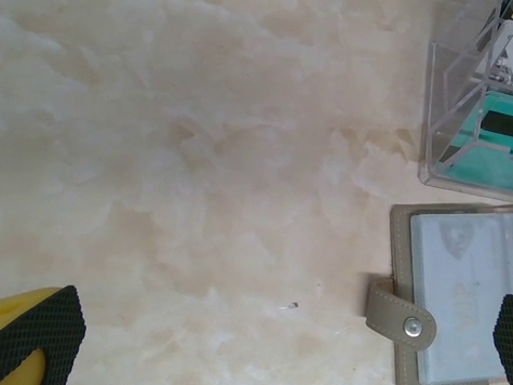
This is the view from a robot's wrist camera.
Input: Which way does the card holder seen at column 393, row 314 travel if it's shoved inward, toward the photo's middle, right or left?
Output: Left.
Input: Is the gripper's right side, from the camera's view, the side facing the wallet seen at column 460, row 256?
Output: Yes.
